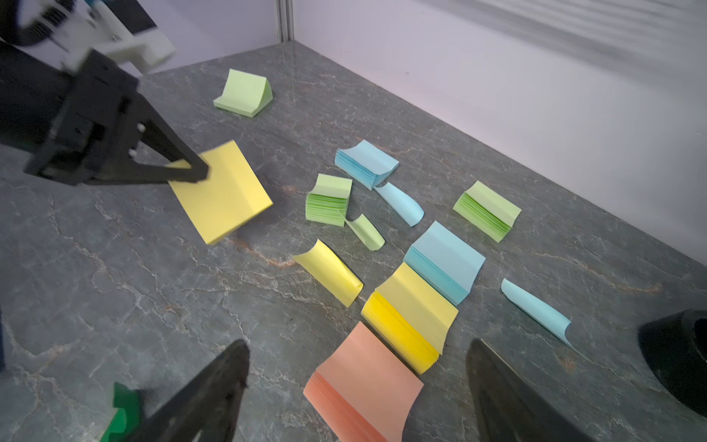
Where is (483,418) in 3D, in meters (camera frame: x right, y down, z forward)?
(0.043, 0.064, 0.084)

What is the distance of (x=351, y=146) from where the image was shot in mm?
442

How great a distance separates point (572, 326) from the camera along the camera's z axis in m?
0.289

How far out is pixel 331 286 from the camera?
278 millimetres

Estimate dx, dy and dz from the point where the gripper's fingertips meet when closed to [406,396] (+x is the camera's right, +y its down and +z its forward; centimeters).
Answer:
(4.4, 9.7, 12.0)

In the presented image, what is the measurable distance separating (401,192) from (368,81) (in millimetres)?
354

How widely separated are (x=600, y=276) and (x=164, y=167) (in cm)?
52.7

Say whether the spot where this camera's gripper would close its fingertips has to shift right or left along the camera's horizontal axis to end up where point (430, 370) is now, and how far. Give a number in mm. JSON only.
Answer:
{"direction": "right", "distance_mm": 72}

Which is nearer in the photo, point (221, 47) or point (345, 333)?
point (345, 333)

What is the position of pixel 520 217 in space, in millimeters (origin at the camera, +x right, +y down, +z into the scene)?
(259, 4, 388)

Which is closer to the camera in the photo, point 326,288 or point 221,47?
point 326,288

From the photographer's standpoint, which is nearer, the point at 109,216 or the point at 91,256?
the point at 91,256

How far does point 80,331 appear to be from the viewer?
22.2 centimetres

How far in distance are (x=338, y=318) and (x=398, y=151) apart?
301mm

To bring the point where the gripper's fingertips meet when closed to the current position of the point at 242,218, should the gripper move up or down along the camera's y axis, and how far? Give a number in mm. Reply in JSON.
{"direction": "up", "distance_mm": 47}

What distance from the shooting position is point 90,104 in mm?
154

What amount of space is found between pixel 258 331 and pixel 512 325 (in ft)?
0.899

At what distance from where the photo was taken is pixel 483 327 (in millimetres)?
274

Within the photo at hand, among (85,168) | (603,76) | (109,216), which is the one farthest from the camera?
(603,76)

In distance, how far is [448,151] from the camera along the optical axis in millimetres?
471

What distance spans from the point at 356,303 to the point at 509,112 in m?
0.439

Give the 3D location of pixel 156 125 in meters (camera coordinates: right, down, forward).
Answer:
(-0.161, -0.067, 0.200)

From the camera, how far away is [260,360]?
22.6 cm

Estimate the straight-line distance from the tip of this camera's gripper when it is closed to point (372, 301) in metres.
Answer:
0.150

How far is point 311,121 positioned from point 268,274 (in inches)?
11.78

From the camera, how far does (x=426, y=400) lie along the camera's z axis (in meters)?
0.225

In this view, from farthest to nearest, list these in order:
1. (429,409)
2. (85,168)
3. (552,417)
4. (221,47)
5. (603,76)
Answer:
(221,47) > (603,76) > (429,409) > (85,168) > (552,417)
